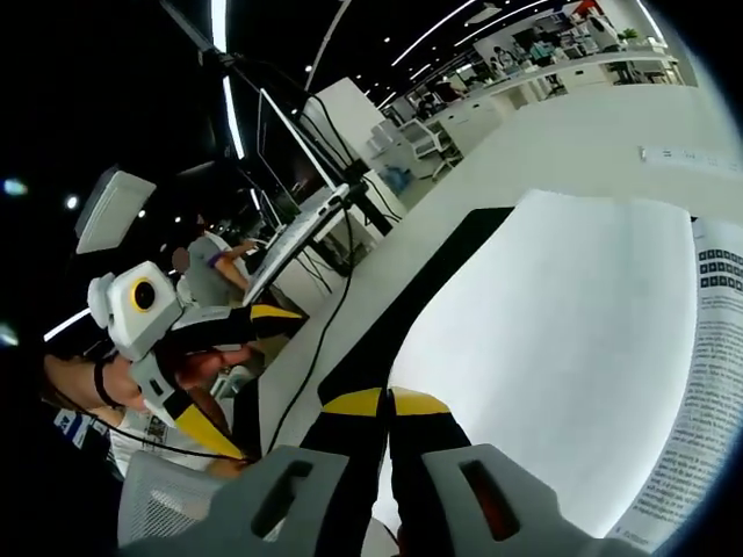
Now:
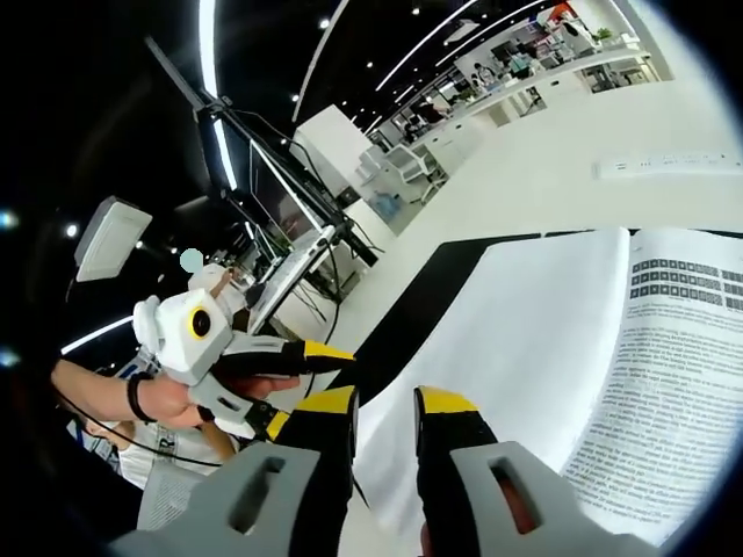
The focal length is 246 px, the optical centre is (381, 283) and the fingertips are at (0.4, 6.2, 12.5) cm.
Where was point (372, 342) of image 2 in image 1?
[388, 318]
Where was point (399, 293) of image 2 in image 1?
[425, 260]
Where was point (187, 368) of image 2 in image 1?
[130, 343]
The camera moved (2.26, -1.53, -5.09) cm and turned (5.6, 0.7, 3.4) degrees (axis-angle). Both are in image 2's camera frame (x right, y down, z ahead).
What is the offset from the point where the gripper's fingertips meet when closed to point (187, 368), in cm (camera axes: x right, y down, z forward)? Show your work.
Same point in image 1: (130, 343)
Lens distortion: too large to triangulate
Depth: about 14.0 cm
Right of the camera: about -15.3 cm
Down from the camera: about 6.7 cm
Offset = (right, down, depth) - fingertips = (-15.3, 6.7, 14.0) - (0.4, 6.2, 12.5) = (-15.7, 0.5, 1.5) cm
Between the fingers? no
